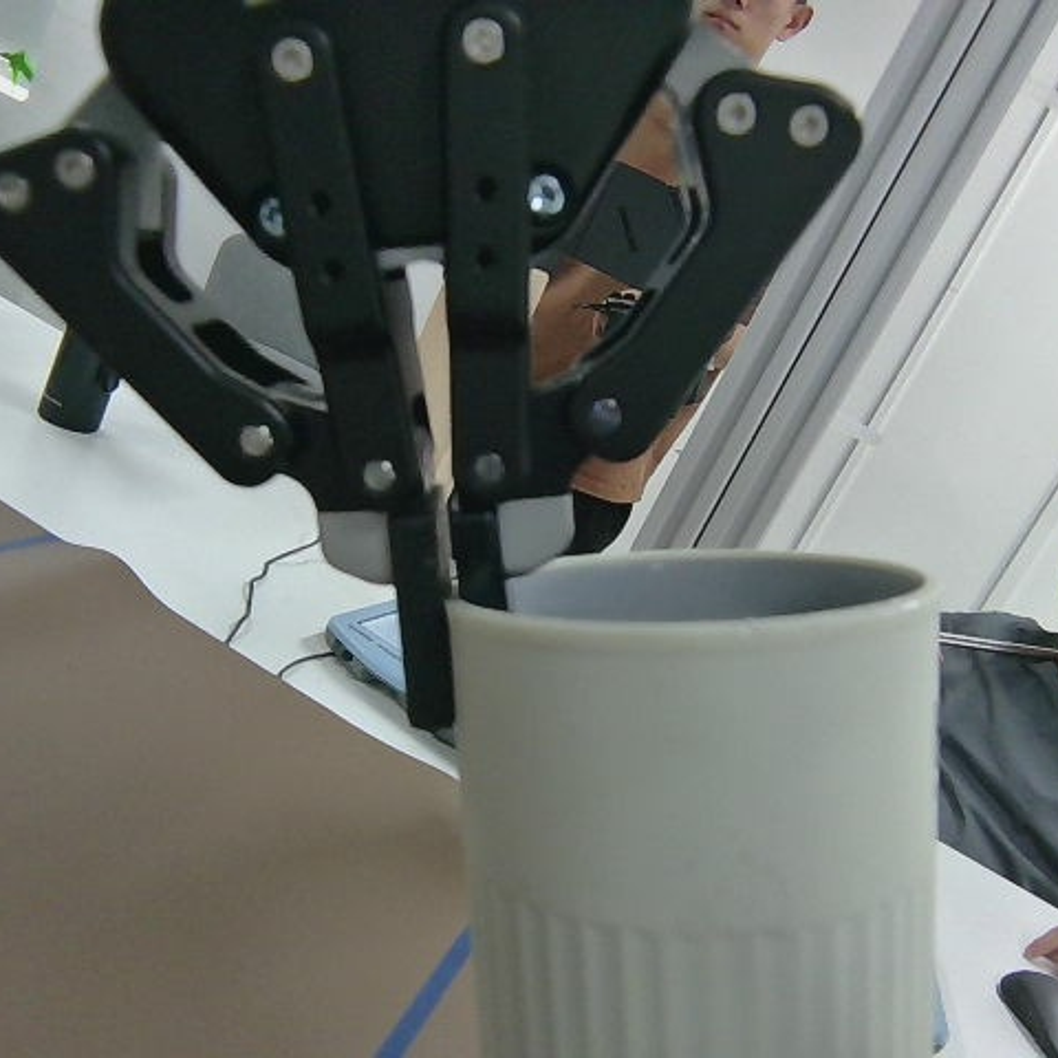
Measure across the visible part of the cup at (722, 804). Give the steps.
Actual size ≈ 6.7 cm
Endpoints: (463, 804), (933, 804)
Apparent size = 933 - 463 = 470 px
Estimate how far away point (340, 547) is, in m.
0.162
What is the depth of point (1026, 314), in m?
2.228
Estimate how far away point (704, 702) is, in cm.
12.7
